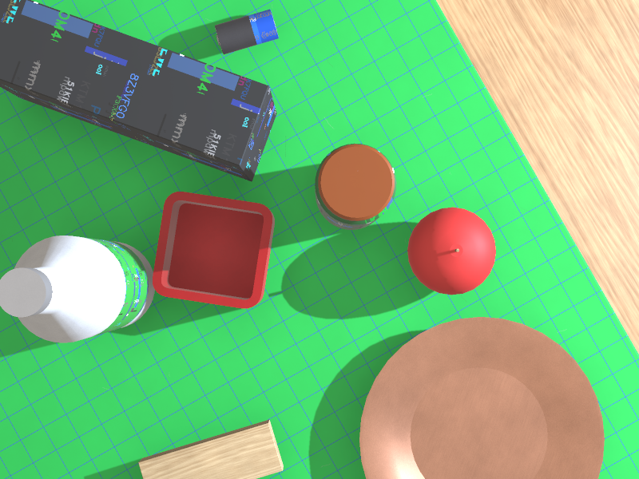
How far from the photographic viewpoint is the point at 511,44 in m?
1.857

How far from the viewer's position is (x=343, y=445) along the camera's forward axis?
0.992 meters

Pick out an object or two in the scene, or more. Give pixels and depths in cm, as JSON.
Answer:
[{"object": "block", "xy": [220, 457], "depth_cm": 96.8}, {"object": "box", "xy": [134, 88], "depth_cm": 84.7}]

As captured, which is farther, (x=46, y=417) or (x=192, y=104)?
(x=46, y=417)

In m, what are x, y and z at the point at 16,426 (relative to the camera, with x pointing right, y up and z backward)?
(-0.262, -0.162, -0.992)

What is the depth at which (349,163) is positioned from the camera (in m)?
0.856

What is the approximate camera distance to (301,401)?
3.256 ft

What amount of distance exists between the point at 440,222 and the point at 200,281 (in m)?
0.215

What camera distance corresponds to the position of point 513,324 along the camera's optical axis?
97.2 centimetres

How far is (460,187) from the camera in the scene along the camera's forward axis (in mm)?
997

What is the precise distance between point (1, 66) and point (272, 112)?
0.735 ft

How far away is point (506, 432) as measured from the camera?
38.89 inches

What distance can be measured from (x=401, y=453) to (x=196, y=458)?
175 millimetres

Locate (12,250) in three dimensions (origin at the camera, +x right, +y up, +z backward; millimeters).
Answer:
(-267, -9, -996)

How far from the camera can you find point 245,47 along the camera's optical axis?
98.6 cm

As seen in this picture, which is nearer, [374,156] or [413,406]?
[374,156]

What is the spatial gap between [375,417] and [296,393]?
7.2 cm
